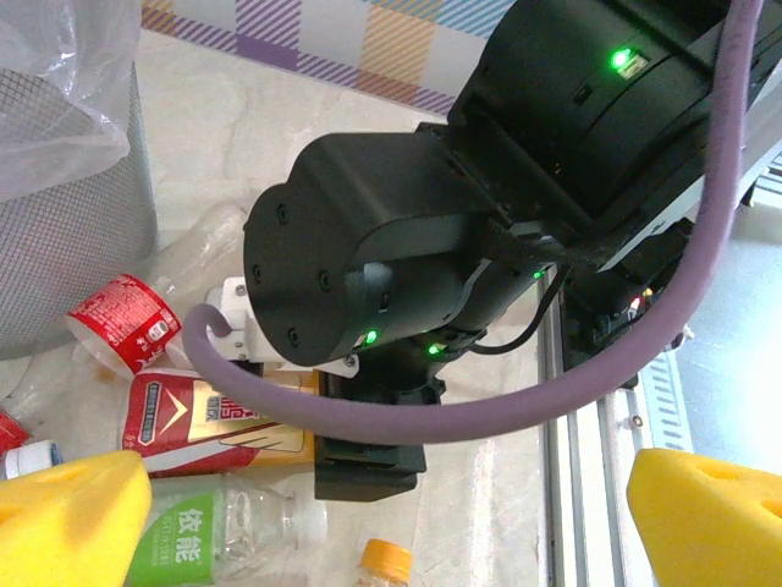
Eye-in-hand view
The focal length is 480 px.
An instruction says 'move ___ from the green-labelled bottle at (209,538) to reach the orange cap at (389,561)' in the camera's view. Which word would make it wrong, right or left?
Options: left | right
left
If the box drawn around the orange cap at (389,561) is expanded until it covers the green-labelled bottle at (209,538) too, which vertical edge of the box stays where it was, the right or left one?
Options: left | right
right
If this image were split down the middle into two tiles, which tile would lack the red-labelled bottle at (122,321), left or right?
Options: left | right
right
